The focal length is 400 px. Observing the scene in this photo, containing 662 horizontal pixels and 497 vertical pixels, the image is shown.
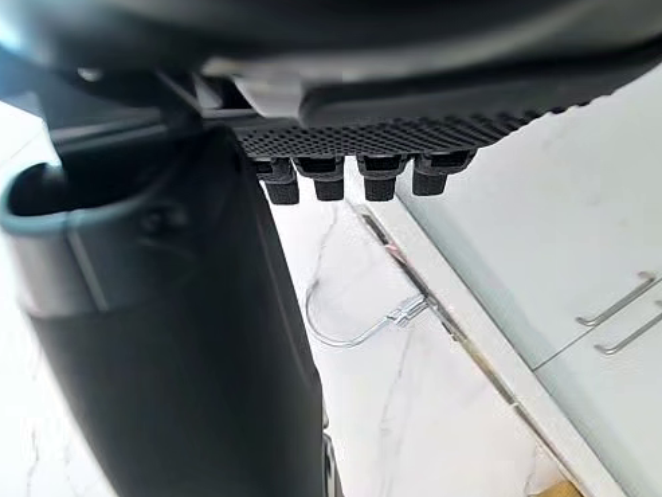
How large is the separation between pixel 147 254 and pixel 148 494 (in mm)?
35

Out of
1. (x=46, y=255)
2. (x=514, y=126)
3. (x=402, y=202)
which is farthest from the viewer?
(x=402, y=202)

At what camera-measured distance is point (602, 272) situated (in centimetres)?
64.3

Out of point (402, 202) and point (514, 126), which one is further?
point (402, 202)

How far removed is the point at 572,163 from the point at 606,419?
1.429 ft

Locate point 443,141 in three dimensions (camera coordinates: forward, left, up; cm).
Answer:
(9.5, -2.6, 2.5)

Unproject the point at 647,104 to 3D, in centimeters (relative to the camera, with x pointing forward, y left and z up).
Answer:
(62.8, -49.9, 22.7)

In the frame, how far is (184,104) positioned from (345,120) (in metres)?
0.025

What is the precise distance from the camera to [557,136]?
2.077ft

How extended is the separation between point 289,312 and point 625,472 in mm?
871

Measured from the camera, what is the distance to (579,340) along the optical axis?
0.651m

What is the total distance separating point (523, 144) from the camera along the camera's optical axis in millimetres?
634

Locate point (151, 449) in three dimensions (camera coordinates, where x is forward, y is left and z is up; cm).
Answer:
(5.4, 2.4, -2.7)

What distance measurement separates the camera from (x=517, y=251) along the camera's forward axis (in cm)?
64.2

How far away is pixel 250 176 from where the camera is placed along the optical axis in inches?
2.66

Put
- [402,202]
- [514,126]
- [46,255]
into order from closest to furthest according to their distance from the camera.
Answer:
[46,255] < [514,126] < [402,202]

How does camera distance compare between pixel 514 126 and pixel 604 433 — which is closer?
pixel 514 126

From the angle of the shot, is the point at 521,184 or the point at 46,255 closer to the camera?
the point at 46,255

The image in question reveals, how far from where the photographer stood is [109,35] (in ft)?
0.159

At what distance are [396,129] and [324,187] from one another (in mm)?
65

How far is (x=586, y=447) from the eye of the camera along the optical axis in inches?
24.91

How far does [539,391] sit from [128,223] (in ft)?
2.340

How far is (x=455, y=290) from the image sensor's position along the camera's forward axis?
0.614 m
